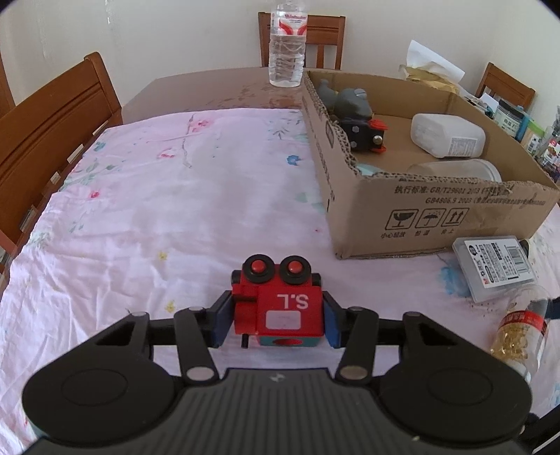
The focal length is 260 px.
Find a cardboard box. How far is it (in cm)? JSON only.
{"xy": [393, 212], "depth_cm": 14.9}
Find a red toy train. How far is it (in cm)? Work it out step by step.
Pixel: (279, 300)
Opposite edges: (276, 264), (278, 345)
Size in pixels = sqrt((278 - 276)**2 + (345 - 264)**2) = 81 px
True size ~ 4.5 cm
Depth = focal length * true size / size in pixels = 260 * 4.5 / 81 = 14.4 cm
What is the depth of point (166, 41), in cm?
90.3
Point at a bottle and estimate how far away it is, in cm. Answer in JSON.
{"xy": [288, 19], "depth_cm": 32.8}
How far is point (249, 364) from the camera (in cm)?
13.8
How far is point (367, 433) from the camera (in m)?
0.039
